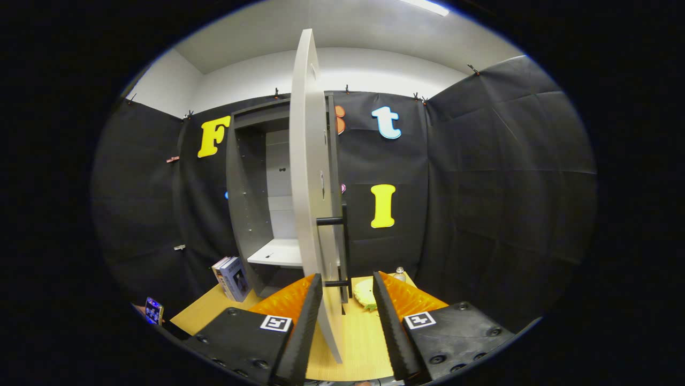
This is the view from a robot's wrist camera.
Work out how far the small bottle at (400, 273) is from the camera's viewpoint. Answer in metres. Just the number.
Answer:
0.63
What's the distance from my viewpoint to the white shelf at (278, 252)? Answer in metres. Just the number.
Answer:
0.61
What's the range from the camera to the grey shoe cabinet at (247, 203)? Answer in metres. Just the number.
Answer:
0.57
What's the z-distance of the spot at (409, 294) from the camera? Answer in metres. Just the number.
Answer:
0.09
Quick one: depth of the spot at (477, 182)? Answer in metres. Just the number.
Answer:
0.66
